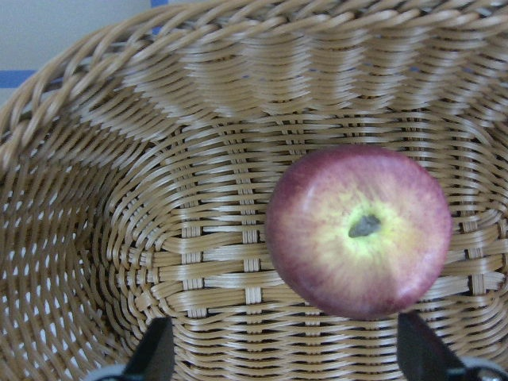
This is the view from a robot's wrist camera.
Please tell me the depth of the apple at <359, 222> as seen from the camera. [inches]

Estimated at 5.4 inches.

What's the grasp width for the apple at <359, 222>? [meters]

Around 0.071 meters across.

